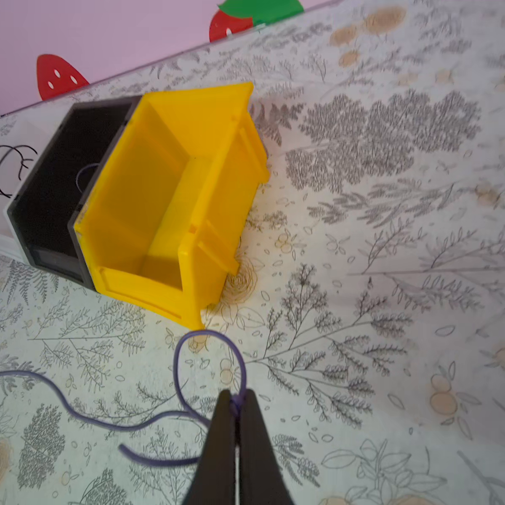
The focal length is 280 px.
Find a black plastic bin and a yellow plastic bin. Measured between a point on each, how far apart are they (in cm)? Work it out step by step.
Black plastic bin: pixel (44, 207), depth ≈ 31.9 cm
Yellow plastic bin: pixel (160, 221), depth ≈ 30.8 cm
Gap across the image ≈ 13.4 cm
Depth gap = 31.9 − 30.8 = 1.1 cm
Total distance = √(gap across the image² + depth gap²) = √(13.4² + 1.1²) = 13.4 cm
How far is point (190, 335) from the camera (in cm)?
24.3
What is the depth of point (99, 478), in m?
0.227
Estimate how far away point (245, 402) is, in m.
0.086
